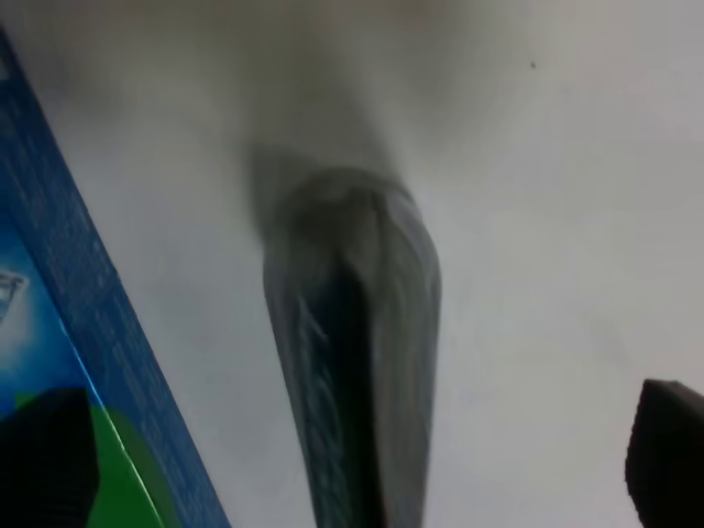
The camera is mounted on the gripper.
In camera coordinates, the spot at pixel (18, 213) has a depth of 15.7 centimeters.
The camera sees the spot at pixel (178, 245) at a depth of 20.0 centimeters.
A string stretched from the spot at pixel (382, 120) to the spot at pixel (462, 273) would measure 5.4 centimeters.
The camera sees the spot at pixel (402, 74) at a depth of 18.7 centimeters.
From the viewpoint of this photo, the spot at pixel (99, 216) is 19.6 centimeters away.
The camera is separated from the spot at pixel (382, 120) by 19.1 centimeters.
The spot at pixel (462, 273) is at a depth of 20.7 centimeters.
